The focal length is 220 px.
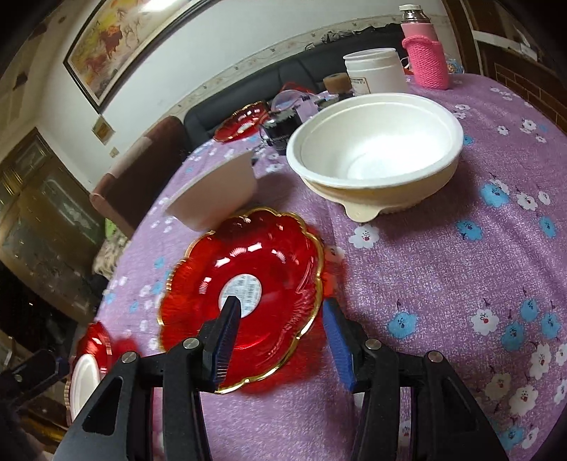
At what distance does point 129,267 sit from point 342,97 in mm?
445

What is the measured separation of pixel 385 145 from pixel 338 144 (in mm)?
51

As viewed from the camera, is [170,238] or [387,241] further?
[170,238]

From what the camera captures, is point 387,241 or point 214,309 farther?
point 214,309

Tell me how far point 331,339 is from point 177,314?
6.19 inches

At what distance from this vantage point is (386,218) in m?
0.165

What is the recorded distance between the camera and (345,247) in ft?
0.554

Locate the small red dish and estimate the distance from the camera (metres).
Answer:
(244,287), 0.192 metres

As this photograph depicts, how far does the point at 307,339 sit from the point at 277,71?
142.9 centimetres

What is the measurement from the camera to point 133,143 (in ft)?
5.654

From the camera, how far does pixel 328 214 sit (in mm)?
196

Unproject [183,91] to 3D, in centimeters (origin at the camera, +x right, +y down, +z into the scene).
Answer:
(-78.6, -124.8, 131.7)

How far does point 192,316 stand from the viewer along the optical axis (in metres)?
0.192

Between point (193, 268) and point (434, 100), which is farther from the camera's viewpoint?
point (434, 100)

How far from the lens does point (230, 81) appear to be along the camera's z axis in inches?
49.17

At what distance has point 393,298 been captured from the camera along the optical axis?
129 millimetres

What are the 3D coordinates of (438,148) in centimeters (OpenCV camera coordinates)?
(12.8, -7.7, 12.8)

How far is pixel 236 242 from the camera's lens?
215 mm
